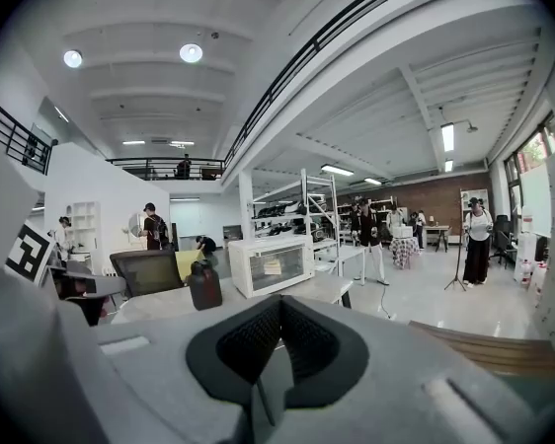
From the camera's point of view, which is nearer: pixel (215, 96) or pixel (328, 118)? pixel (328, 118)
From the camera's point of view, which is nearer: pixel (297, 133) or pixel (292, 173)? pixel (297, 133)
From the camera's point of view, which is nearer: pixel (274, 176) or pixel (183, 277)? pixel (183, 277)
